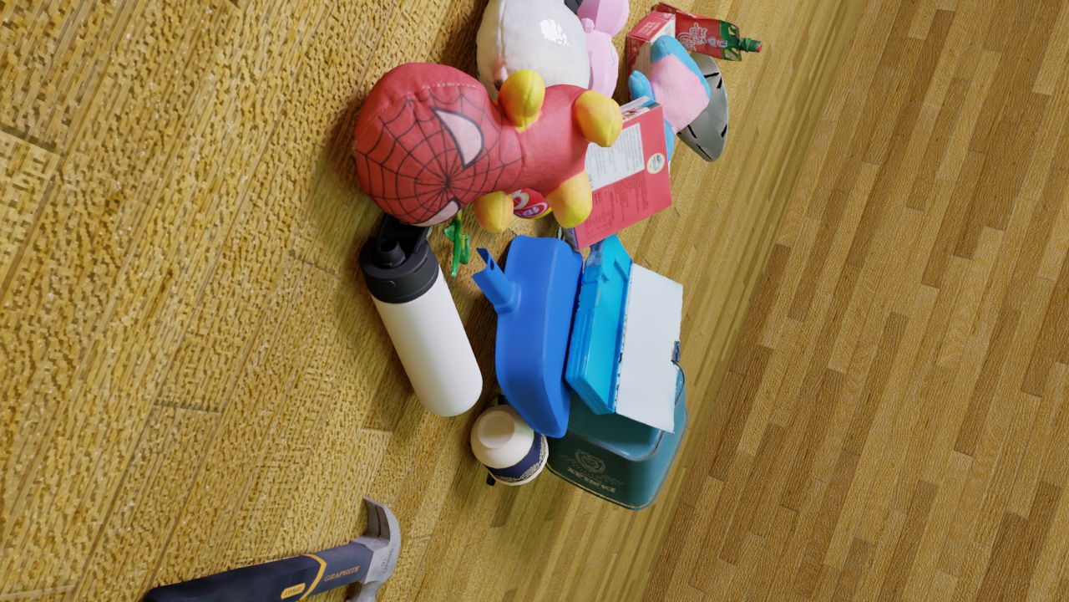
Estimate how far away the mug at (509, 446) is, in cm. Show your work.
Edges: (476, 418), (536, 476)
Actual span across the line of sight: about 10.5 cm
Apparent span = sqrt((536 - 476)^2 + (476 - 418)^2) = 83 px
Focal length: about 770 px
Depth = focal length * actual span / apparent span = 770 * 10.5 / 83 = 97.4 cm
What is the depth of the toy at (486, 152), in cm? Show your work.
Edges: (356, 121), (616, 139)
Actual span across the line of sight: about 20.8 cm
Apparent span = sqrt((616 - 356)^2 + (139 - 121)^2) = 261 px
Depth = focal length * actual span / apparent span = 770 * 20.8 / 261 = 61.4 cm
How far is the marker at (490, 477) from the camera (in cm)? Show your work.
Edges: (503, 398), (490, 485)
Actual span across the line of sight: about 12.1 cm
Apparent span = sqrt((503 - 490)^2 + (485 - 398)^2) = 88 px
Depth = focal length * actual span / apparent span = 770 * 12.1 / 88 = 105.9 cm
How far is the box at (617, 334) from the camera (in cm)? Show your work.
Edges: (613, 235), (601, 415)
Actual span across the line of sight: about 23.5 cm
Apparent span = sqrt((613 - 601)^2 + (415 - 235)^2) = 180 px
Depth = focal length * actual span / apparent span = 770 * 23.5 / 180 = 100.5 cm
